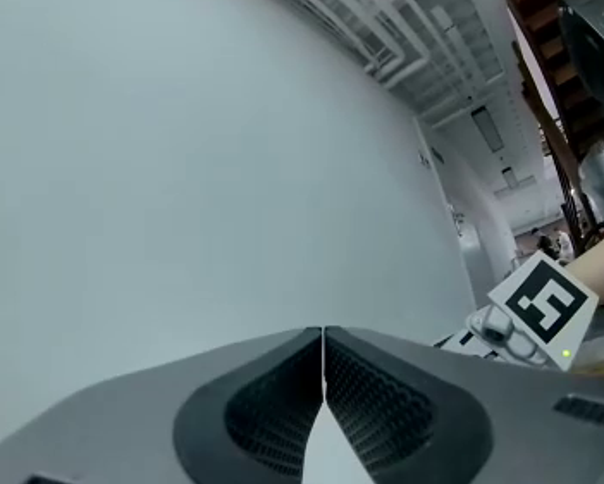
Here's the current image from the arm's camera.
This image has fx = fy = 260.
the point at column 155, row 285 camera range: 55.7 cm
the point at column 86, row 143 distance to camera: 50.7 cm
sensor-to-point at column 131, row 298 distance: 51.4 cm
the point at column 477, row 157 range from camera: 336.2 cm
